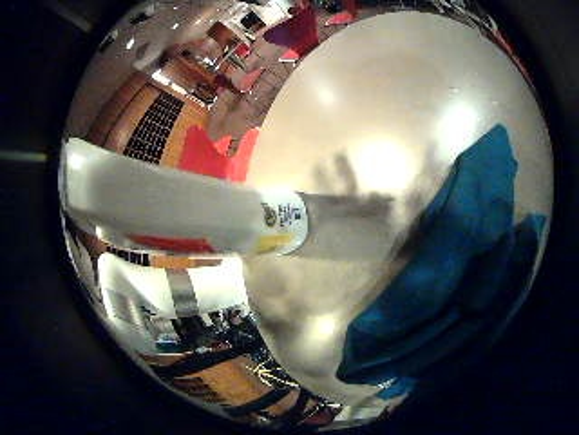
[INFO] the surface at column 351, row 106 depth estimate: 14.9 cm
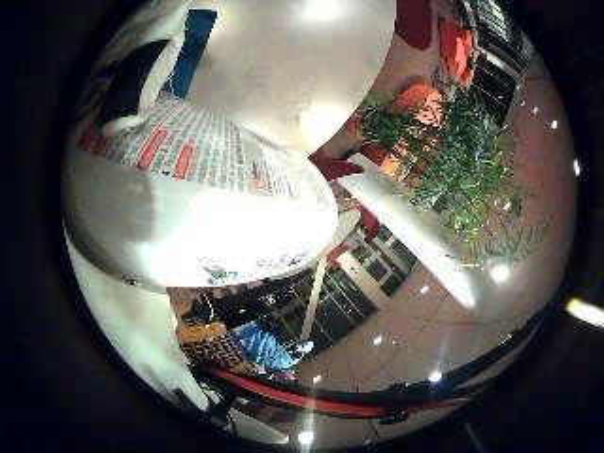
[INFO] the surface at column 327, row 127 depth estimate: 38.5 cm
